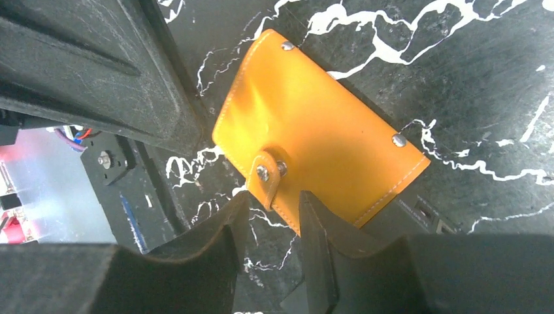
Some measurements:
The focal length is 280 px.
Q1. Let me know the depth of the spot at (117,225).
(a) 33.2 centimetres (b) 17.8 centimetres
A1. a

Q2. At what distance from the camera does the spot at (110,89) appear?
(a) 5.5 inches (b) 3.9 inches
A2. b

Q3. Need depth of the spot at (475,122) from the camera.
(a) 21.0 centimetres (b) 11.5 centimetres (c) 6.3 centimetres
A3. b

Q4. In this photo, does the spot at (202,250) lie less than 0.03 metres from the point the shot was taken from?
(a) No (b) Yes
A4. a

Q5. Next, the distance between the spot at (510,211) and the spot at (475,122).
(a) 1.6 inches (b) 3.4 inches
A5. a

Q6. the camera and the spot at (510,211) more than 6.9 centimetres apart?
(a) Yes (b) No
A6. a

